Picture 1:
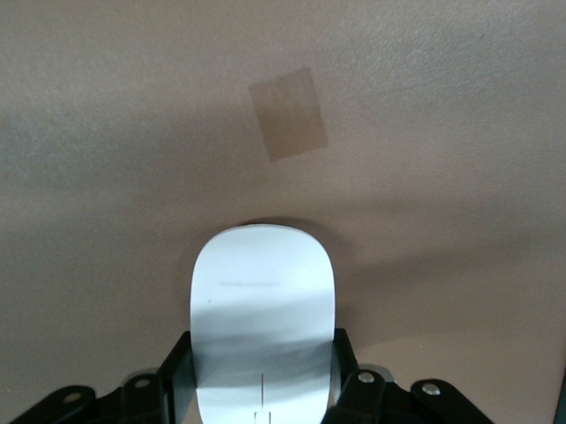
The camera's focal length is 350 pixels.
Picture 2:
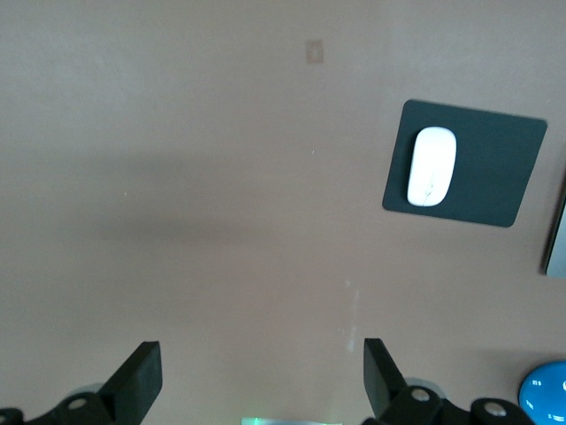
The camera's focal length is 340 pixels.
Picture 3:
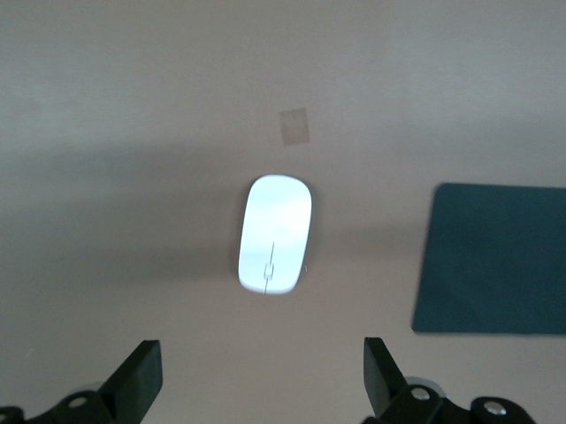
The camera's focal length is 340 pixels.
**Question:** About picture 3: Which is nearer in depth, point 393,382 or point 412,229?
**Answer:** Point 393,382.

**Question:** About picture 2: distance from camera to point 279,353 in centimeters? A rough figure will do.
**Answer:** 60 cm.

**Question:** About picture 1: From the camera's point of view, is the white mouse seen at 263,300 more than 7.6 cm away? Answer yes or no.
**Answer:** Yes.

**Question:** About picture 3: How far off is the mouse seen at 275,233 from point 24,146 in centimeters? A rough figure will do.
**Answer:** 23 cm.

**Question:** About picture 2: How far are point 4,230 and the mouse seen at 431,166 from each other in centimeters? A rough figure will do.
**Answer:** 67 cm.

